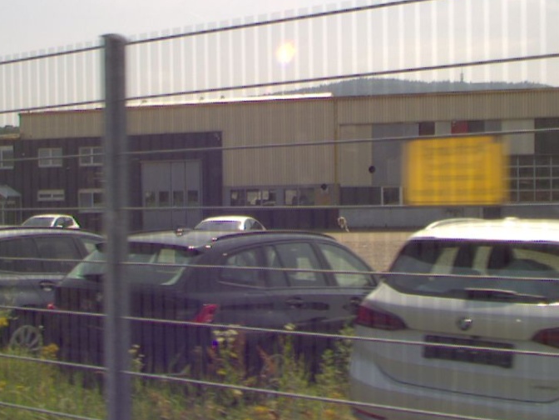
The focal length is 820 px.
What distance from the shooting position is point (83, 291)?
307 centimetres

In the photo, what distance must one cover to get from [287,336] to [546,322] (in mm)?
2475

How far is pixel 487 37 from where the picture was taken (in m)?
2.36

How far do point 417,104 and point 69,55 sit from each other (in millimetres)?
50982

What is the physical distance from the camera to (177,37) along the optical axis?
2.89m

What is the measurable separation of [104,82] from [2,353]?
4.34 m

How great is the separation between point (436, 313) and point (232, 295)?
7.48 feet

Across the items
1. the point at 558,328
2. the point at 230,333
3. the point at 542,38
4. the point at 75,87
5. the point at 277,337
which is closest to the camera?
the point at 542,38

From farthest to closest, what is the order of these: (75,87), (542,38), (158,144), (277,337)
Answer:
(277,337)
(75,87)
(158,144)
(542,38)

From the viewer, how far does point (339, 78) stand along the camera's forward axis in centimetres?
259

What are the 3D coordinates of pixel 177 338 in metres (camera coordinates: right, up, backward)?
(-0.66, -0.80, -5.25)

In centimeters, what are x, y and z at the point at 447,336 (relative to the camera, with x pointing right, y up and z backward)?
(97, -70, -480)

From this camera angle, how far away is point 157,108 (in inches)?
115

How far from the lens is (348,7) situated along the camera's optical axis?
99.5 inches

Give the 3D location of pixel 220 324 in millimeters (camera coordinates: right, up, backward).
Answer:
(-350, -640, -4746)

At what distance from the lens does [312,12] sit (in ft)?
8.87

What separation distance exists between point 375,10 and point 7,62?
1.67m

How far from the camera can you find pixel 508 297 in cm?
471

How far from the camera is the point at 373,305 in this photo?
5.01 metres

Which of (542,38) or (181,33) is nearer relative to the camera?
(542,38)

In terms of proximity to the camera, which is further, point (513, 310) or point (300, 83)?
point (513, 310)

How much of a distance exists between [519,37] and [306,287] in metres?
1.01

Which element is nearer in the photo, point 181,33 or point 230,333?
point 181,33
